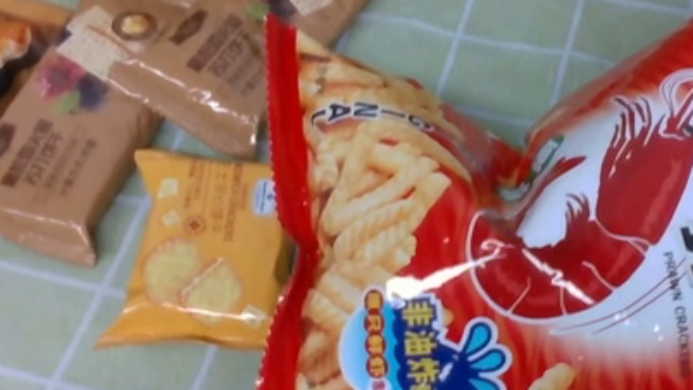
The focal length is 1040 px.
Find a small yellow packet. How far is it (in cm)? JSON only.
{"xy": [207, 282], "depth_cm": 36.0}
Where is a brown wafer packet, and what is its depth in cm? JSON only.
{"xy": [43, 180], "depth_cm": 38.8}
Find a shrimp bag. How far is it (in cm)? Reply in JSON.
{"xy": [492, 295], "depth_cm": 30.6}
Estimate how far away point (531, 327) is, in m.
0.308
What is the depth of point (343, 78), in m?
0.343
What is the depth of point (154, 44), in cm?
41.8
